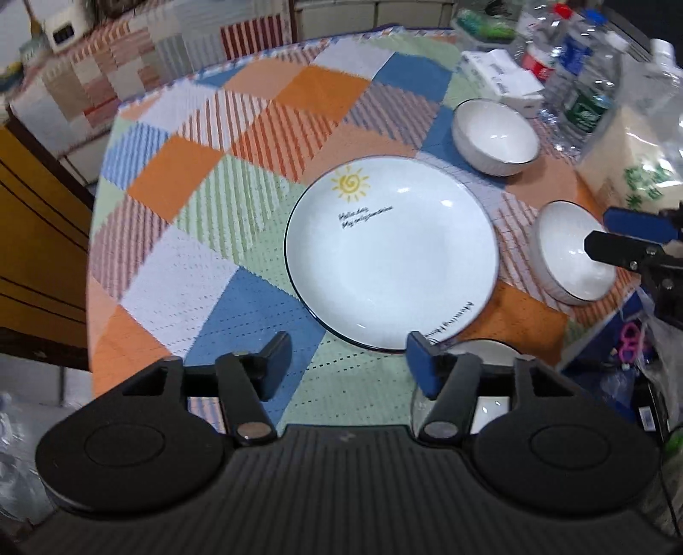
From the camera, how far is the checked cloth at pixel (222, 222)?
36.1 centimetres
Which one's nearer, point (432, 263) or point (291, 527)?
point (291, 527)
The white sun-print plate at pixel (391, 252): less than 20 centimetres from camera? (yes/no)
no
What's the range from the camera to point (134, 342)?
30.0 centimetres
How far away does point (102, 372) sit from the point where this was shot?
28.4 centimetres
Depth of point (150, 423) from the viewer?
5.6 centimetres
